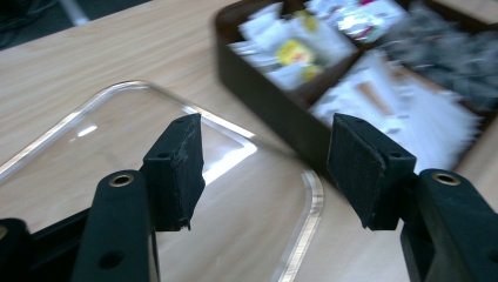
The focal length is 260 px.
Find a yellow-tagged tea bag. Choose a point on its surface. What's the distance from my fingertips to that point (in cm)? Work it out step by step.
Where the fingertips would meet: at (272, 155), depth ≈ 11.2 cm
Yellow-tagged tea bag: at (293, 53), depth ≈ 25.5 cm
Forward = object depth − fingertip depth = 25.5 − 11.2 = 14.3 cm
Right of the fingertips ≈ 3.5 cm
Down from the fingertips ≈ -9.4 cm
Total distance = √(forward² + right² + down²) = √(14.3² + 3.5² + (-9.4)²) = 17.5 cm
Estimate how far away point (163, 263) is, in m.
0.184
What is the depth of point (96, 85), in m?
0.281
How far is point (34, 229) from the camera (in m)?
0.193
